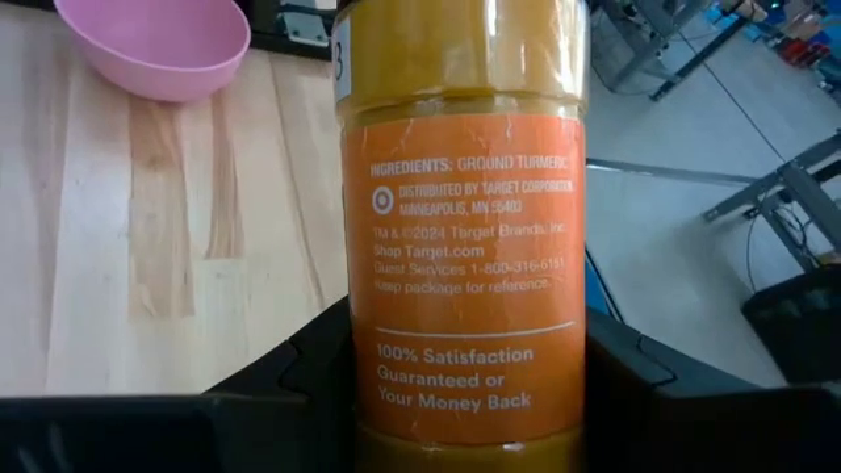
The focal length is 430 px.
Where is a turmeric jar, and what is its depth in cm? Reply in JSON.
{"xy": [463, 225], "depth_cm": 6.2}
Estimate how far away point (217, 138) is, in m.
0.422
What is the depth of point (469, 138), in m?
0.061
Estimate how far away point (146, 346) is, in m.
0.305
